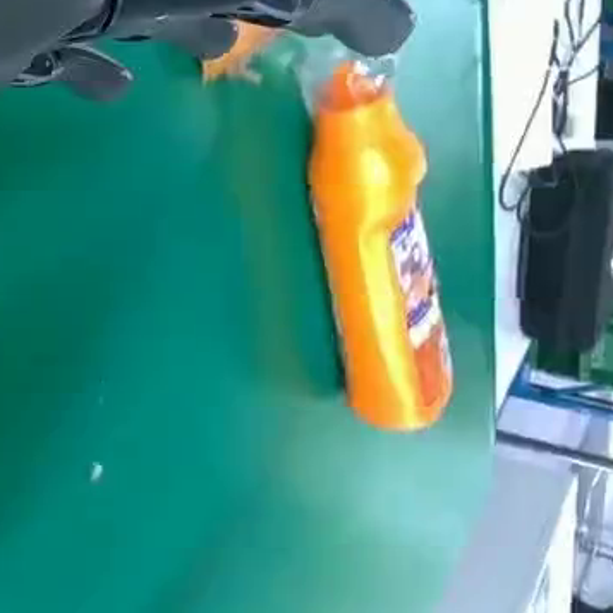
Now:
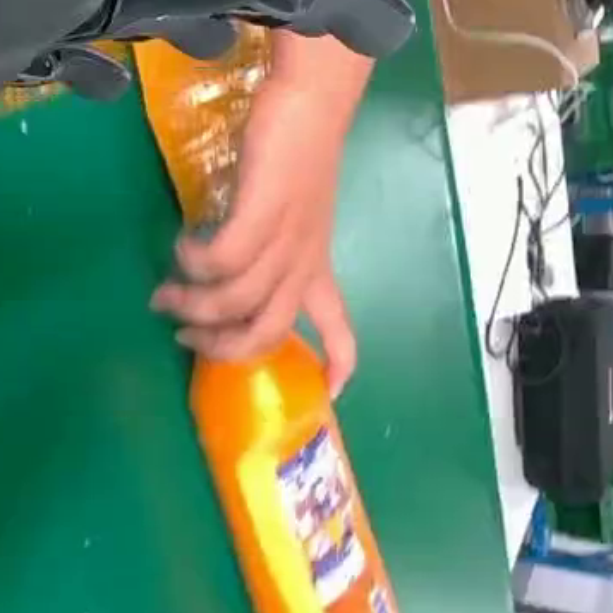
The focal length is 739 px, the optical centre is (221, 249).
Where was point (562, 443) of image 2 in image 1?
[561, 296]
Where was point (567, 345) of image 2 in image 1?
[581, 198]
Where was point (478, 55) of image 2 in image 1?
out of view
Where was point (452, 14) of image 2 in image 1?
out of view
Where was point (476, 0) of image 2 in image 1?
out of view
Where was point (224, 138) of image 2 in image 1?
out of view
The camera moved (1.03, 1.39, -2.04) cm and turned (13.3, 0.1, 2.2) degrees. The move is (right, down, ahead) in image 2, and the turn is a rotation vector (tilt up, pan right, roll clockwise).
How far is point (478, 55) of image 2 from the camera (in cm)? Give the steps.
In image 1: out of view, so can't triangulate
Estimated depth ≈ 73.6 cm
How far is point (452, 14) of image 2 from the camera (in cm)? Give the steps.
In image 1: out of view, so can't triangulate
Estimated depth ≈ 73.4 cm
